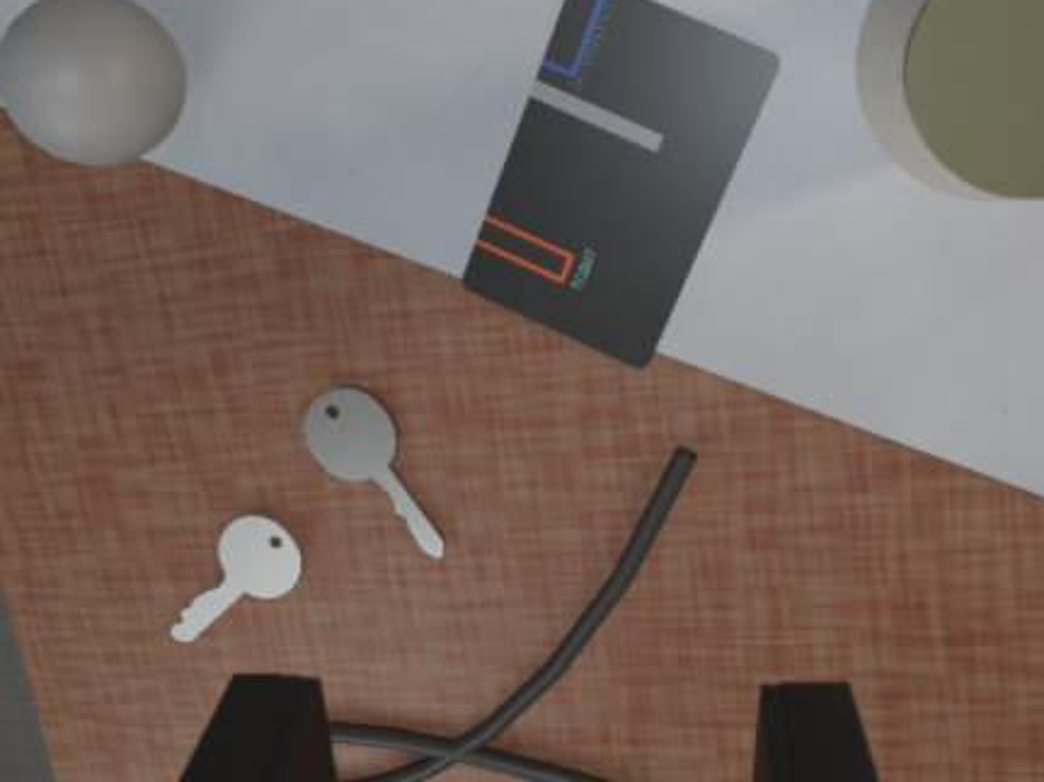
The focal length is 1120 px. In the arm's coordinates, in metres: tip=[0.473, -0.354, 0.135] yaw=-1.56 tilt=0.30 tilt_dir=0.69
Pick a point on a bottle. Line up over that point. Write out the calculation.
Bottle: at (1016, 59)
Where the gripper would land: (729, 335)
Error right in the image ≈ 0.047 m
Error up in the image ≈ 0.072 m
Image right, in the arm's axes = (cos(yaw), sin(yaw)) = (cos(-1.56), sin(-1.56)) = (0.011, -1.000)
Image up, in the arm's axes = (-sin(yaw), cos(yaw)) = (1.000, 0.011)
Move = error right * image right + error up * image up = 0.047 * (0.011, -1.000) + 0.072 * (1.000, 0.011) = (0.073, -0.046) m
New position = tip + move = (0.473, -0.354) + (0.073, -0.046) = (0.546, -0.400) m
Length of the move = sqrt(0.073^2 + (-0.046)^2) = 0.086 m
Lined up before moving (within 0.02 m)? 0.086 >= 0.02, so no
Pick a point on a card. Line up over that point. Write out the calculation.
Card: at (616, 168)
Where the gripper would land: (729, 335)
Error right in the image ≈ -0.030 m
Error up in the image ≈ 0.041 m
Image right, in the arm's axes = (cos(yaw), sin(yaw)) = (cos(-1.56), sin(-1.56)) = (0.011, -1.000)
Image up, in the arm's axes = (-sin(yaw), cos(yaw)) = (1.000, 0.011)
Move = error right * image right + error up * image up = -0.030 * (0.011, -1.000) + 0.041 * (1.000, 0.011) = (0.041, 0.030) m
New position = tip + move = (0.473, -0.354) + (0.041, 0.030) = (0.514, -0.324) m
Length of the move = sqrt(0.041^2 + 0.030^2) = 0.051 m
Lined up before moving (within 0.02 m)? 0.051 >= 0.02, so no
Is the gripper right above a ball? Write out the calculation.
Ball: at (90, 78)
Where the gripper would land: (729, 335)
Error right in the image ≈ -0.145 m
Error up in the image ≈ 0.063 m
Image right, in the arm's axes = (cos(yaw), sin(yaw)) = (cos(-1.56), sin(-1.56)) = (0.011, -1.000)
Image up, in the arm's axes = (-sin(yaw), cos(yaw)) = (1.000, 0.011)
Move = error right * image right + error up * image up = -0.145 * (0.011, -1.000) + 0.063 * (1.000, 0.011) = (0.061, 0.146) m
New position = tip + move = (0.473, -0.354) + (0.061, 0.146) = (0.534, -0.208) m
Length of the move = sqrt(0.061^2 + 0.146^2) = 0.158 m
Lined up (within 0.02 m)? 0.158 >= 0.02, so no
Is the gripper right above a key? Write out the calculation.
Key: at (366, 451)
Where the gripper would land: (729, 335)
Error right in the image ≈ -0.099 m
Error up in the image ≈ -0.040 m
Image right, in the arm's axes = (cos(yaw), sin(yaw)) = (cos(-1.56), sin(-1.56)) = (0.011, -1.000)
Image up, in the arm's axes = (-sin(yaw), cos(yaw)) = (1.000, 0.011)
Move = error right * image right + error up * image up = -0.099 * (0.011, -1.000) + (-0.040) * (1.000, 0.011) = (-0.041, 0.099) m
New position = tip + move = (0.473, -0.354) + (-0.041, 0.099) = (0.432, -0.255) m
Length of the move = sqrt((-0.041)^2 + 0.099^2) = 0.107 m
Lined up (within 0.02 m)? 0.107 >= 0.02, so no
